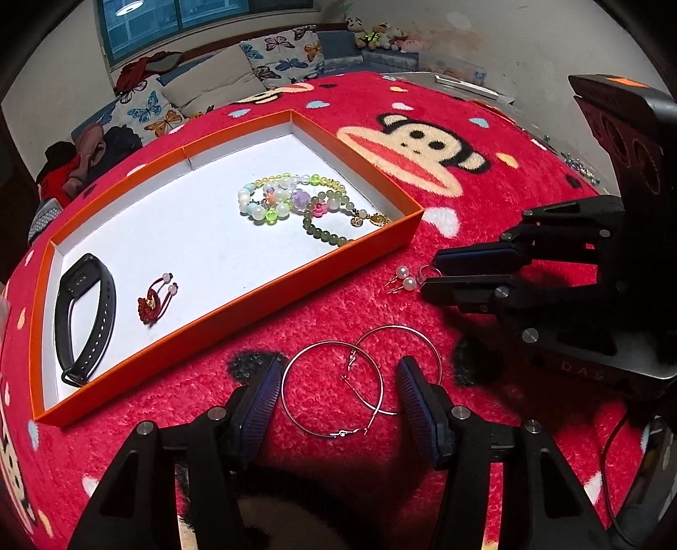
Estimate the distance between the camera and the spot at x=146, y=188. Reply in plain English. In this image, the depth of the spot at x=146, y=188 is roughly 0.189 m.
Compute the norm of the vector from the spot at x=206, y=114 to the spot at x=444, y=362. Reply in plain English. The vector from the spot at x=206, y=114 to the spot at x=444, y=362 has a length of 0.453 m.
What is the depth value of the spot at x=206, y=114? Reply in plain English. The distance from the camera to the spot at x=206, y=114 is 0.300 m.
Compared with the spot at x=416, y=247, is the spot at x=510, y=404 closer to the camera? yep
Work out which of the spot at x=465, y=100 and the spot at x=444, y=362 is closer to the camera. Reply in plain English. For the spot at x=465, y=100 versus the spot at x=444, y=362, closer to the camera is the spot at x=444, y=362.
